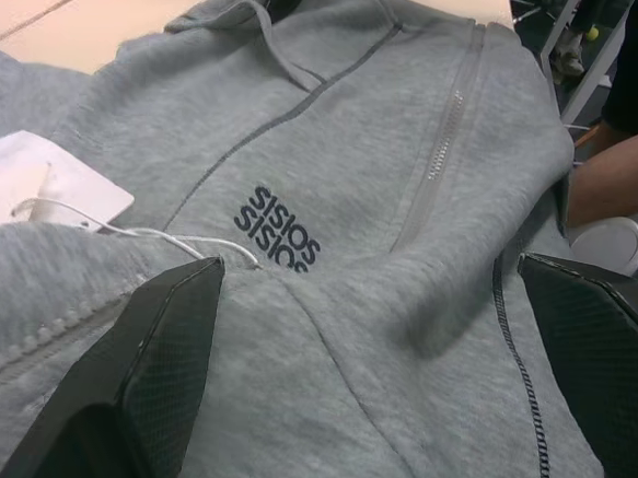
Question: the depth at the spot at pixel (358,370), in inches?
Answer: 3.7

Question: How far from the camera would you say the spot at pixel (331,53) is, in inches?
Answer: 10.3

Question: The dark chest logo closer than 8.1 inches to the lens? Reply YES or NO.
Answer: YES

